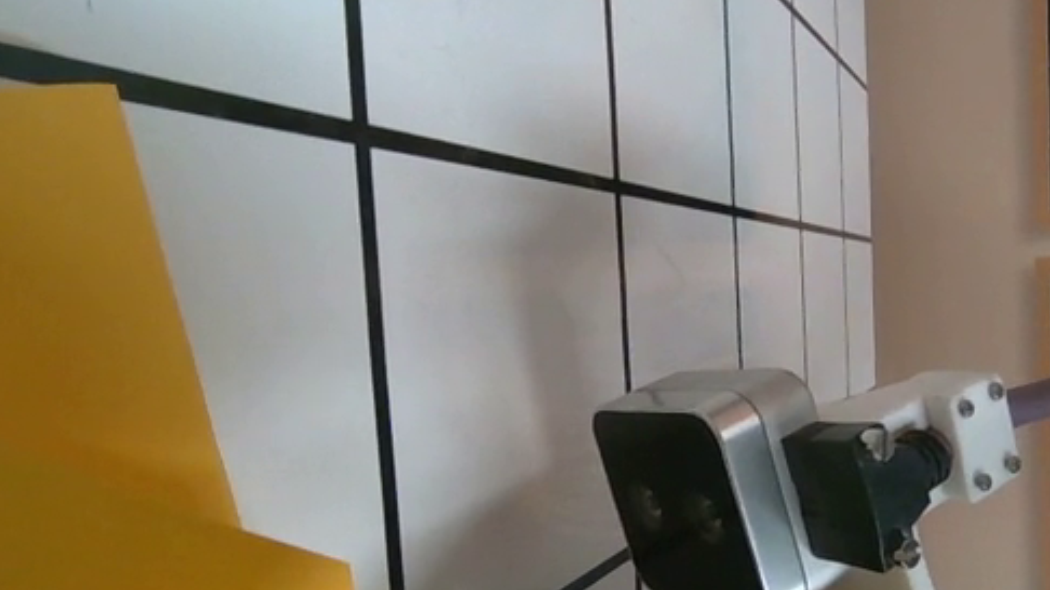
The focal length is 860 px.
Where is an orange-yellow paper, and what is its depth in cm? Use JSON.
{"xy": [37, 329], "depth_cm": 9.4}
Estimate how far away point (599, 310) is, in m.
0.223
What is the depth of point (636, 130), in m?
0.243
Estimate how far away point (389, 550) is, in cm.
15.1
